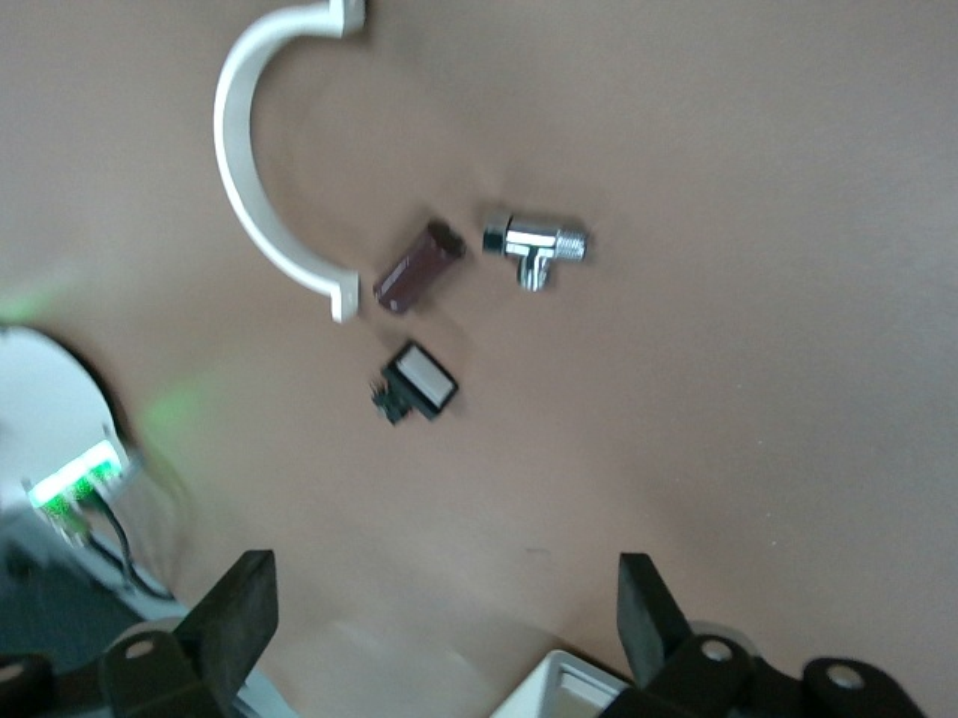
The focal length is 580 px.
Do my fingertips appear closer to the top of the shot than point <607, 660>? Yes
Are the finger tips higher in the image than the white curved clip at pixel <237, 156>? No
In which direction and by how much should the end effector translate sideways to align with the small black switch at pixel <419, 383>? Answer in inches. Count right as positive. -1.3
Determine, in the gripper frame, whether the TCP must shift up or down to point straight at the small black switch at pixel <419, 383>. up
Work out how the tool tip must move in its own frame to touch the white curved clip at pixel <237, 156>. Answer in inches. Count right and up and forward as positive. -5.8, 6.9, 8.5
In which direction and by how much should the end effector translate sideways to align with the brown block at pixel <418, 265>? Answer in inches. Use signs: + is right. -1.1
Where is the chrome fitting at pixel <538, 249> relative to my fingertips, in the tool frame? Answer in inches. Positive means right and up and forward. 1.6, 4.4, 6.8
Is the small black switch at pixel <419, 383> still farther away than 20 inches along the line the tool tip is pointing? No
